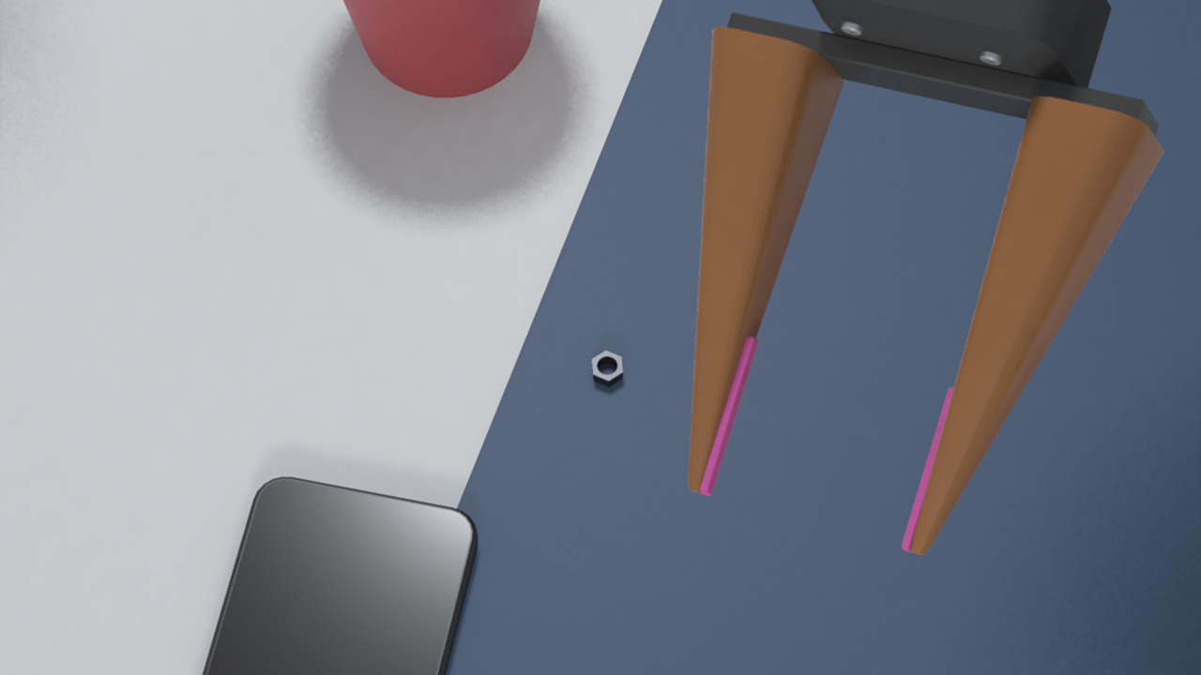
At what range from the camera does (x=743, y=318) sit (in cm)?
73.2

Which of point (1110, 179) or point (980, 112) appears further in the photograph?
point (980, 112)

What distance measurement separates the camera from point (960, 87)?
724mm

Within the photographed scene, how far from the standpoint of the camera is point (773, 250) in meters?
0.738

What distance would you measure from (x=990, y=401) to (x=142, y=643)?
36.6 centimetres

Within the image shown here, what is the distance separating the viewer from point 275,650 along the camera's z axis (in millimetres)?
968

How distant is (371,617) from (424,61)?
19.3 cm

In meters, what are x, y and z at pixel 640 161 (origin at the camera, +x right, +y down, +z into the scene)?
(0.013, -0.059, 1.059)

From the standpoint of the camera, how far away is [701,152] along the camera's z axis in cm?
106.0

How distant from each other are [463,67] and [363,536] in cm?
16.8

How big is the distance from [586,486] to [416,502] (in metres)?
0.055

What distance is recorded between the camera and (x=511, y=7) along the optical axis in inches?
40.38

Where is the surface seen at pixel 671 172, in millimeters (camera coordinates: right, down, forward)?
(24, -55, 1057)

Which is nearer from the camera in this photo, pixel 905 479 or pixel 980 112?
pixel 905 479

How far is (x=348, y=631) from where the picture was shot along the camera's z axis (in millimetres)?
971

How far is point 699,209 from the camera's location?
105.0cm

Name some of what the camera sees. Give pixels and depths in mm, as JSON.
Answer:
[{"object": "nut", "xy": [607, 359], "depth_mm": 1020}]

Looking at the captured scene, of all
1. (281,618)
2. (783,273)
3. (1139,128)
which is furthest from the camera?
(783,273)
